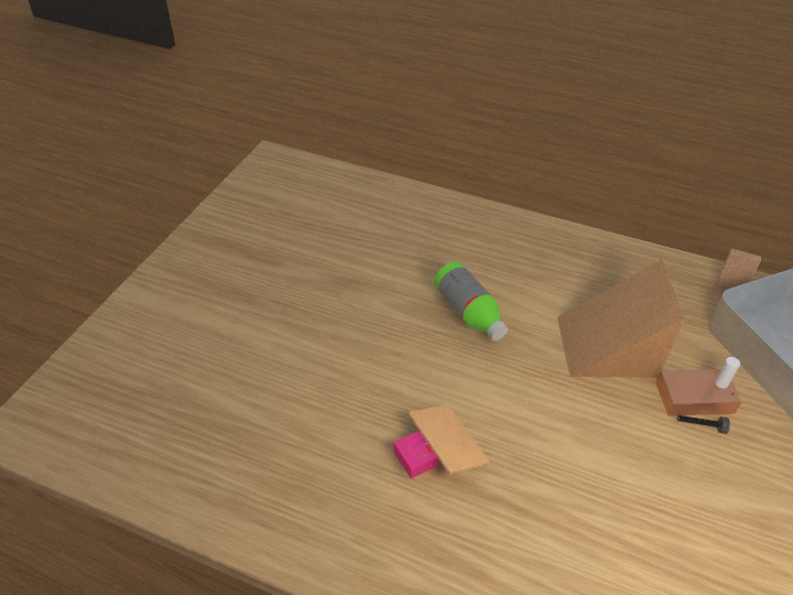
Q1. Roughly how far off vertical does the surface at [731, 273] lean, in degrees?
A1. 0 degrees

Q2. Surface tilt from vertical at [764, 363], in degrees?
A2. 0 degrees

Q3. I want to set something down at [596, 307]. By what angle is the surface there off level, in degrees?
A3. 44 degrees

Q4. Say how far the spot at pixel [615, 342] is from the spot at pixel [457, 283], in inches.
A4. 10.4 inches

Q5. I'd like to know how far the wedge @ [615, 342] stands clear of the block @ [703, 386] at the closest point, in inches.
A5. 0.4 inches

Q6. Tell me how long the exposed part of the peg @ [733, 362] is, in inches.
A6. 2.0 inches

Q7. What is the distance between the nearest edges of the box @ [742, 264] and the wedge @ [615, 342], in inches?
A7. 6.9 inches

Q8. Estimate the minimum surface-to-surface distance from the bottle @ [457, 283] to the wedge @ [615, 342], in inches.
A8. 3.9 inches

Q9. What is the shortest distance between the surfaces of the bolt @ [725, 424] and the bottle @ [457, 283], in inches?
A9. 11.0 inches

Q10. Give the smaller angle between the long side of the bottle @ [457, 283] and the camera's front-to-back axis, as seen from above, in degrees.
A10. 31 degrees

